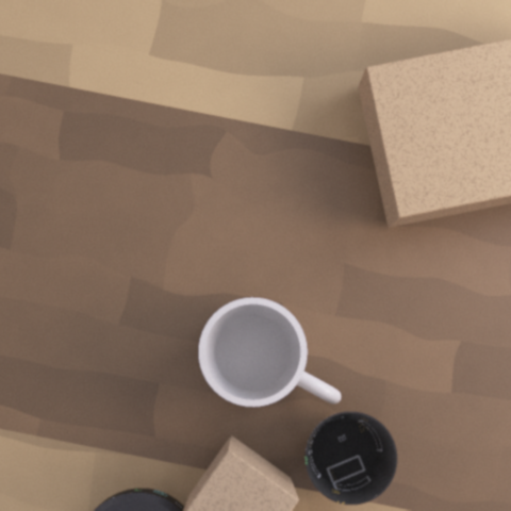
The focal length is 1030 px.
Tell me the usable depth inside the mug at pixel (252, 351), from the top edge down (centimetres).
5 cm
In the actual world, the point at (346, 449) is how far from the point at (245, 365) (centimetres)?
9 cm
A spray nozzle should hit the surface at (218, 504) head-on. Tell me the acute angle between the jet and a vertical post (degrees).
0°
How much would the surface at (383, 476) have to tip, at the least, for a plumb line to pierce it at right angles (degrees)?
84°
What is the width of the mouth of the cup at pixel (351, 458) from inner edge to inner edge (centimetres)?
6 cm
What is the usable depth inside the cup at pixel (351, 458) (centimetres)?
5 cm
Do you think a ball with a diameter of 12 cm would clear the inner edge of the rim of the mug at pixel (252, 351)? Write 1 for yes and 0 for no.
0
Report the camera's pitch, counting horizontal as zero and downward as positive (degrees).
84°
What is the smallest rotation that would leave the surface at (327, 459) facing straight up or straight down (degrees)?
0°
